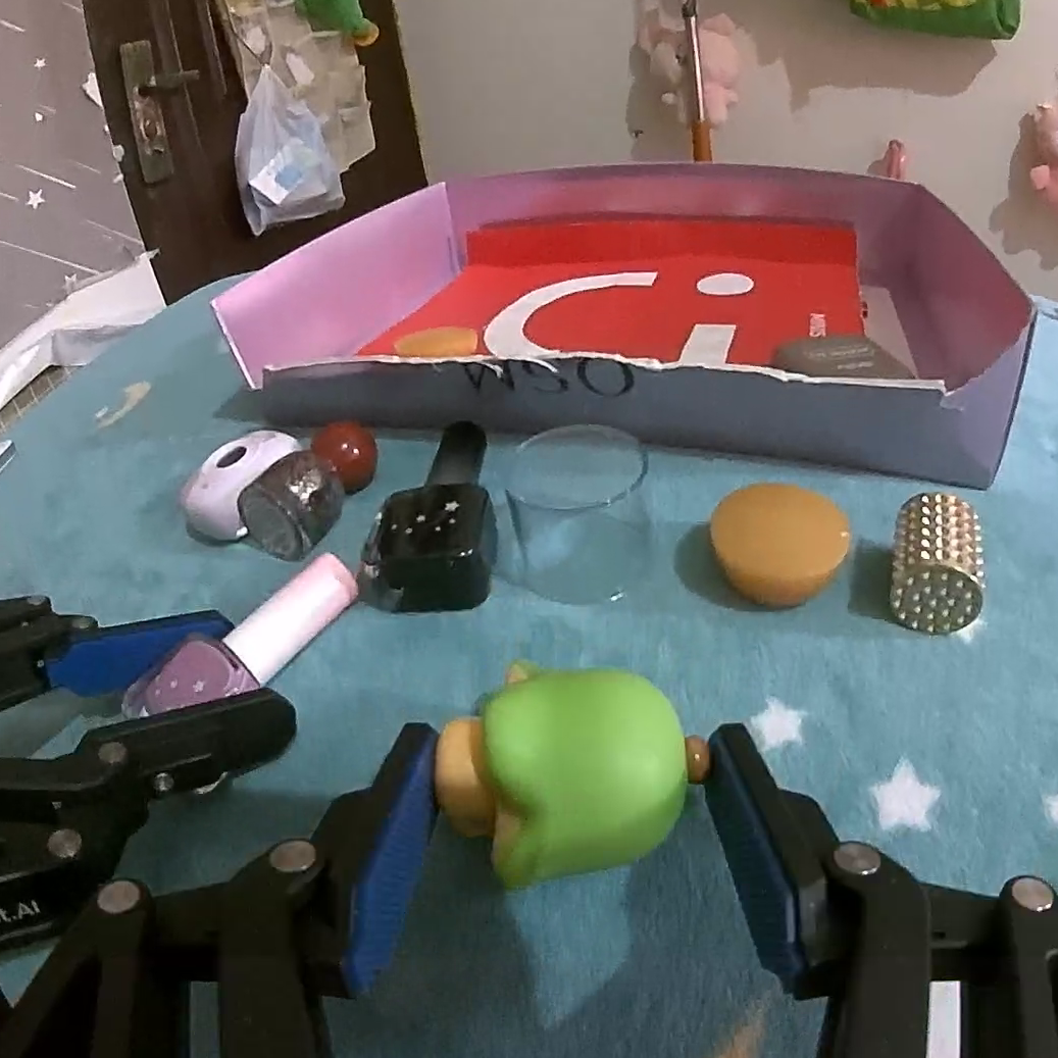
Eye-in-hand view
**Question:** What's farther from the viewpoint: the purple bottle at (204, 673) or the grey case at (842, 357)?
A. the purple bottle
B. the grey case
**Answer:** B

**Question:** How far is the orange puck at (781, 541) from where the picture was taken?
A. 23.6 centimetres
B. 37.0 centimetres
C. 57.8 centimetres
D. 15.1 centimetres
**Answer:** D

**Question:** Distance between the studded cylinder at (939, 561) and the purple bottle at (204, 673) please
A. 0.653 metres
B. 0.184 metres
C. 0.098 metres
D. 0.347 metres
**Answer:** B

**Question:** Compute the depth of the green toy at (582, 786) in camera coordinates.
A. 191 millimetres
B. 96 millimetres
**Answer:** B

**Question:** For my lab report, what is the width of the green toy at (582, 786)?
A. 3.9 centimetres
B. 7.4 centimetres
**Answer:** A

